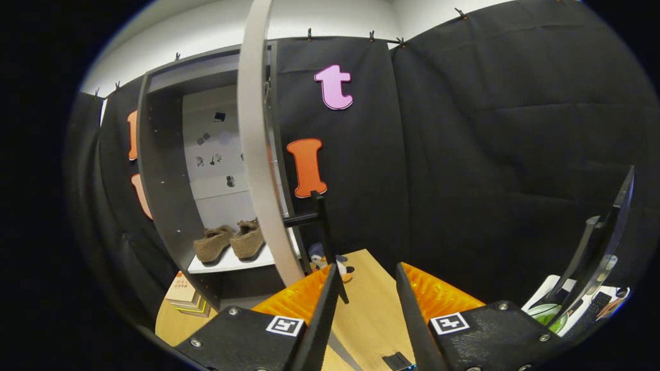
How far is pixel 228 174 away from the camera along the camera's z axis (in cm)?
68.7

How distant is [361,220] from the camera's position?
1109 millimetres

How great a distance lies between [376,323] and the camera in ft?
1.622

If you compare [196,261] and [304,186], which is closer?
[196,261]

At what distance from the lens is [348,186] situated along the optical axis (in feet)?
3.500

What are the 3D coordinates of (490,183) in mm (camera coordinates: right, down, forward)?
(570, -4, 600)

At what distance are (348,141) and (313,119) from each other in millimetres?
211

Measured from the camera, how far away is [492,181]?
588 mm

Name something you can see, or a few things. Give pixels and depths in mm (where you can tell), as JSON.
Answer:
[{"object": "cabinet door", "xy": [257, 132]}, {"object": "dark panel", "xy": [603, 241]}, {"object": "white shelf", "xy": [230, 260], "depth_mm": 486}, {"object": "shoe cabinet", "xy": [163, 151]}, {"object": "black handle", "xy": [308, 217]}]

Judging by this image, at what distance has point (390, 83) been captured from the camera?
0.959 metres

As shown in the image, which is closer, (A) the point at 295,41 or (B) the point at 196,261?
(B) the point at 196,261

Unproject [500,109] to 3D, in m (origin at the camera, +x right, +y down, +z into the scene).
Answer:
(0.552, -0.291, 0.481)

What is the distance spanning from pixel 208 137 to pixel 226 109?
0.129 metres

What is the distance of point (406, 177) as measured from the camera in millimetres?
1080

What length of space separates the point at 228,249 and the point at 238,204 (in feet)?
0.696

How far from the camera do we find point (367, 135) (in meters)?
1.023

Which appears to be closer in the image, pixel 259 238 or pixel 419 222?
pixel 259 238

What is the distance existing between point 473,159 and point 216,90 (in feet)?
3.282
